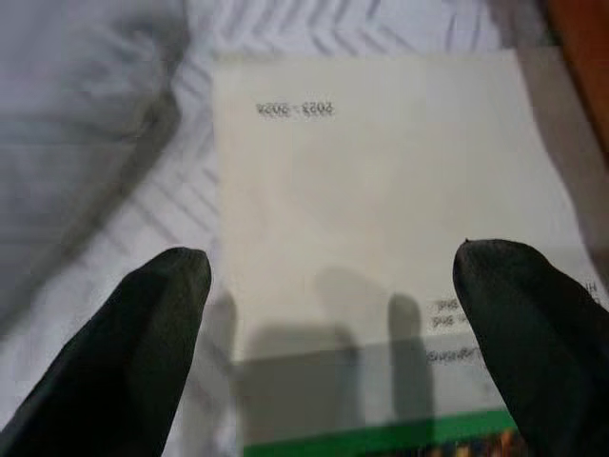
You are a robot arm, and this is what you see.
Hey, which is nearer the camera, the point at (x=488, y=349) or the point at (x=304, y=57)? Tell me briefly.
The point at (x=488, y=349).
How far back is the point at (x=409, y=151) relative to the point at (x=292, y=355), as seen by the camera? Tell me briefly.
Something like 2.5 cm.
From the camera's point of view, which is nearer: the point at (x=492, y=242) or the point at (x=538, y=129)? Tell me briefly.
The point at (x=492, y=242) is nearer the lens.
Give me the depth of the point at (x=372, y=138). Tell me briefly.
The camera is 17.4 cm from the point at (x=372, y=138).
